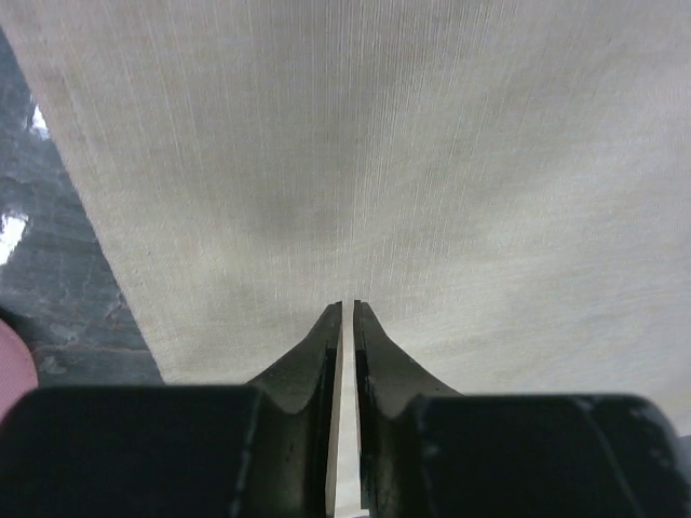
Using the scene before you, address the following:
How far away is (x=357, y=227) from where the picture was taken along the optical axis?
0.169 meters

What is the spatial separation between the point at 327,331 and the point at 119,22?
0.098 meters

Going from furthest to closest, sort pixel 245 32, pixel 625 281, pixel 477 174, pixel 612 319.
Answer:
1. pixel 612 319
2. pixel 625 281
3. pixel 477 174
4. pixel 245 32

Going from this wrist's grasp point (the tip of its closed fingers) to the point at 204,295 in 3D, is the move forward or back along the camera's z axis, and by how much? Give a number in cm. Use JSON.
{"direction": "forward", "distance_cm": 2.6}

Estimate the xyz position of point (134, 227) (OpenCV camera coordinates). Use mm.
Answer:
(-76, -12, 148)

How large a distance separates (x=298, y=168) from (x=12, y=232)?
0.320 feet

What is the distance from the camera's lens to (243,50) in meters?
0.118

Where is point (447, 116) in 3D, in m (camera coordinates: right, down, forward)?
(0.033, -0.050, 0.145)

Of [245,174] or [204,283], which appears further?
[204,283]

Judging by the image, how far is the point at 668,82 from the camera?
15.5 cm

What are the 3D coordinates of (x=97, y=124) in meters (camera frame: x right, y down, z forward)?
(-0.075, -0.040, 0.123)

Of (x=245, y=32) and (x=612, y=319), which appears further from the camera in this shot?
(x=612, y=319)

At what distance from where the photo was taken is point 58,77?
11.3cm

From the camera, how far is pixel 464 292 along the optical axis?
211mm

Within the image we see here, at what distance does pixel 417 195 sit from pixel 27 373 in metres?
0.166

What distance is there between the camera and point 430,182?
16.2 cm

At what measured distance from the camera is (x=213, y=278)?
171 millimetres

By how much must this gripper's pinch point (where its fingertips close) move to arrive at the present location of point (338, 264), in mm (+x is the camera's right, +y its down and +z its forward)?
(-4, -17, 31)

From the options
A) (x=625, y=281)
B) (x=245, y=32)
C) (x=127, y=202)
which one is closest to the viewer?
(x=245, y=32)

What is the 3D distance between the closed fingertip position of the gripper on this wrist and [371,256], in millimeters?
39

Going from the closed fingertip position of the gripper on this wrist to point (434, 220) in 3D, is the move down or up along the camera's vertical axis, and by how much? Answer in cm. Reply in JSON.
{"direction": "up", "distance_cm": 3.5}

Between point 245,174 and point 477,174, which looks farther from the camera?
point 477,174

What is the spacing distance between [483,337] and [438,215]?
0.100m

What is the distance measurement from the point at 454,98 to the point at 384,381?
4.01 inches

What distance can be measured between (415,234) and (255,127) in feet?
0.258

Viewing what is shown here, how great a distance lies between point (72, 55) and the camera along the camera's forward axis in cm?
11.1

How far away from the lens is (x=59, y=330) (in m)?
0.171
